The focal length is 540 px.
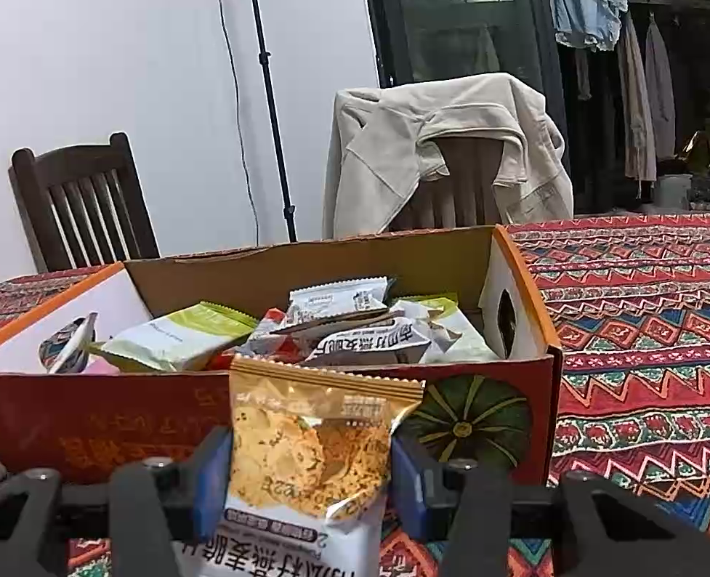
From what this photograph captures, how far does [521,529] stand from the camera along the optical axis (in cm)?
9.1

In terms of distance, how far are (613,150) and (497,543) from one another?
346.4cm

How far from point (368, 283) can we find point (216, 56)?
64.44 inches

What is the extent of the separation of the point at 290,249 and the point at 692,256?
415 millimetres

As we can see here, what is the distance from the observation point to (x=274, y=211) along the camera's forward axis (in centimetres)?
194.2

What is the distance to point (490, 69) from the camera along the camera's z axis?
1971mm

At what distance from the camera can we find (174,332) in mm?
323

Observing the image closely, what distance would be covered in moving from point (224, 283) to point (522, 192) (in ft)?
2.916

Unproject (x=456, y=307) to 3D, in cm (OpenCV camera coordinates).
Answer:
(7.2, 1.3, 38.2)

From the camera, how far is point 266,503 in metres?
0.124

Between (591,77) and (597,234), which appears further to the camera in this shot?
(591,77)

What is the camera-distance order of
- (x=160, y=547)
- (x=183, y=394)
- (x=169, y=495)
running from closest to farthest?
1. (x=160, y=547)
2. (x=169, y=495)
3. (x=183, y=394)

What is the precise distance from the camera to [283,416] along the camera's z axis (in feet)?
0.469

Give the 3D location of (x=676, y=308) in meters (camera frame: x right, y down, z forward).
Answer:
(0.257, 0.013, 0.377)

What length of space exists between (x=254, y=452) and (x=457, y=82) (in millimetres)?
1186

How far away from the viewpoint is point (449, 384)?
0.650 feet

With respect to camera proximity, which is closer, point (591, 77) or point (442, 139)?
point (442, 139)

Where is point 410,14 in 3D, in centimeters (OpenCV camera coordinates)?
(23.1, -106.7, 191.5)

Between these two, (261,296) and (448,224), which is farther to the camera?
(448,224)

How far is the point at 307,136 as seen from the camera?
188.8cm

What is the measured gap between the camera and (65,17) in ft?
3.342

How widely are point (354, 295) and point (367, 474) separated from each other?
0.617 ft

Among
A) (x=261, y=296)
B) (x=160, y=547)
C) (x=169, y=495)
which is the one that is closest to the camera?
(x=160, y=547)
